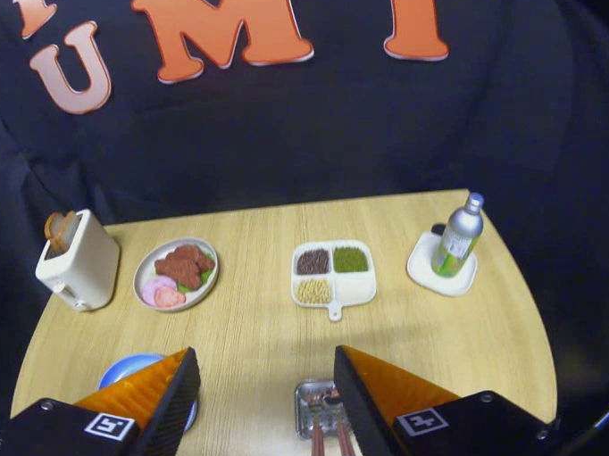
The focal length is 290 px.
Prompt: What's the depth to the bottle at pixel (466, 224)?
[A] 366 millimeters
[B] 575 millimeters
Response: [A] 366 millimeters

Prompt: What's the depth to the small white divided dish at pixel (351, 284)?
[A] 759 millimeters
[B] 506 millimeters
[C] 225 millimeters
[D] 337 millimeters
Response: [B] 506 millimeters

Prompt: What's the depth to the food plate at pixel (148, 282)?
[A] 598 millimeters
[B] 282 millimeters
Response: [A] 598 millimeters

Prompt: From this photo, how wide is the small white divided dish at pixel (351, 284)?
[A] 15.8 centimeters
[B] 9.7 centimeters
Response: [A] 15.8 centimeters

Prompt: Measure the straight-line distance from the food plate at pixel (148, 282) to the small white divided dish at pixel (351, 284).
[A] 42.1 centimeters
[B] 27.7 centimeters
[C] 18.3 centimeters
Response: [A] 42.1 centimeters

